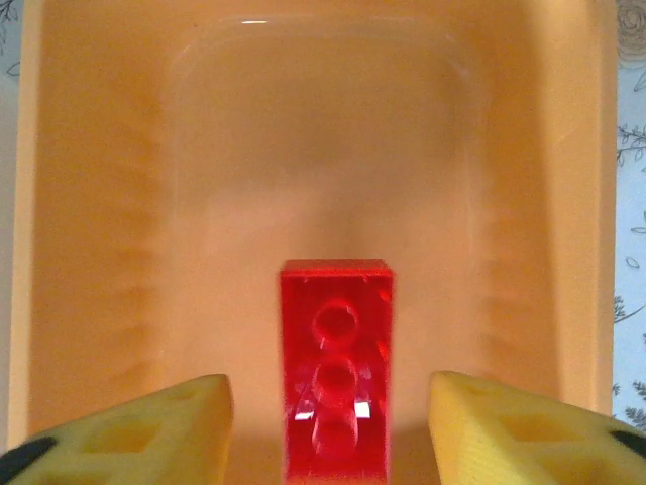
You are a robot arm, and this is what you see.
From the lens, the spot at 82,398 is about 127 mm away.
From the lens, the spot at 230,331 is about 169 mm away.
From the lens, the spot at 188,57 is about 164 mm away.
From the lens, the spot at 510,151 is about 150 mm away.
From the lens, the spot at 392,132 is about 168 mm away.
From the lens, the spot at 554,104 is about 124 mm away.
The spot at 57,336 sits 116 mm from the camera.
